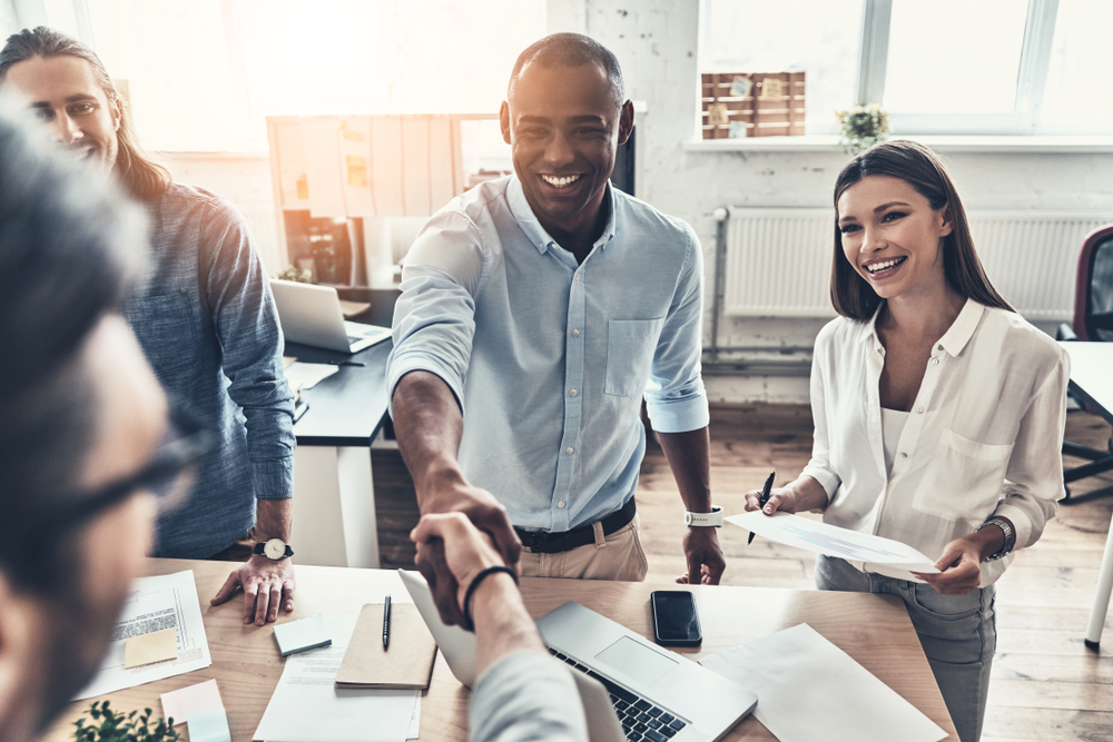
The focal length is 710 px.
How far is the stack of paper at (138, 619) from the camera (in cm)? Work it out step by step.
Opposite edges: (75, 698), (211, 661)
True size parallel to the image plane ≈ 20.8 cm
Size in the image = sqrt((211 - 75)^2 + (698 - 661)^2) = 141 px
Distance from the camera = focal length * true size / size in the image = 710 * 20.8 / 141 = 104.7 cm
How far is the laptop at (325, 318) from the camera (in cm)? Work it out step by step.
Opposite edges: (277, 309), (391, 330)
True size parallel to the image plane ≈ 37.9 cm
Size in the image = sqrt((391 - 277)^2 + (330 - 309)^2) = 116 px
Distance from the camera = focal length * true size / size in the image = 710 * 37.9 / 116 = 232.0 cm
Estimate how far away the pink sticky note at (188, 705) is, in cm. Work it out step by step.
Opposite edges: (163, 711), (220, 694)
True size parallel to the image plane ≈ 7.7 cm
Size in the image = sqrt((220 - 163)^2 + (711 - 694)^2) = 59 px
Distance from the camera = focal length * true size / size in the image = 710 * 7.7 / 59 = 92.7 cm
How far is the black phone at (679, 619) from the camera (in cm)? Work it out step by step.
Opposite edges: (676, 590), (676, 646)
True size parallel to the image plane ≈ 8.4 cm
Size in the image = 646 - 590 = 56 px
Distance from the camera = focal length * true size / size in the image = 710 * 8.4 / 56 = 106.5 cm
